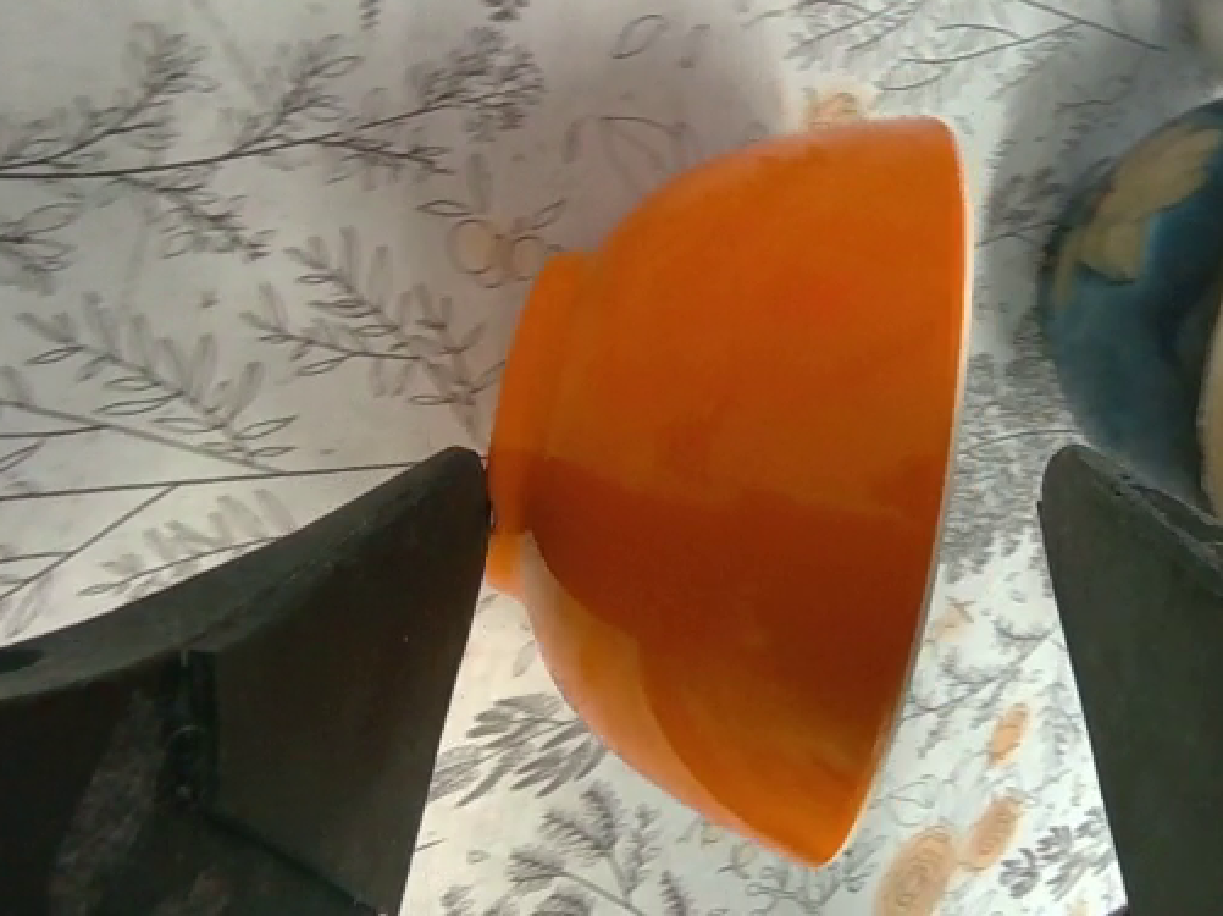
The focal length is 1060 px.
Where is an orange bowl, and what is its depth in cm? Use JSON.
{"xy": [718, 458], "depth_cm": 12.5}
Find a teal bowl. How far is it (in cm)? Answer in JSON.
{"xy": [1221, 269], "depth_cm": 23.2}
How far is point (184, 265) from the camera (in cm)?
15.3
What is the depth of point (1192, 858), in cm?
9.7
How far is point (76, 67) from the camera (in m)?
0.139
